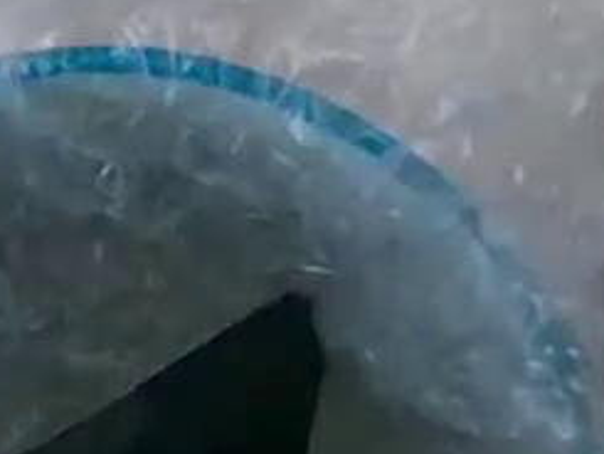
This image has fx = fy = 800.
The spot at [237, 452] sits 74 millimeters from the camera.
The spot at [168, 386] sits 76 millimeters from the camera.
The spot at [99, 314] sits 114 millimeters from the camera.
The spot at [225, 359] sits 83 millimeters from the camera.
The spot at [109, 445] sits 66 millimeters from the camera.
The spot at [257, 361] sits 82 millimeters from the camera.
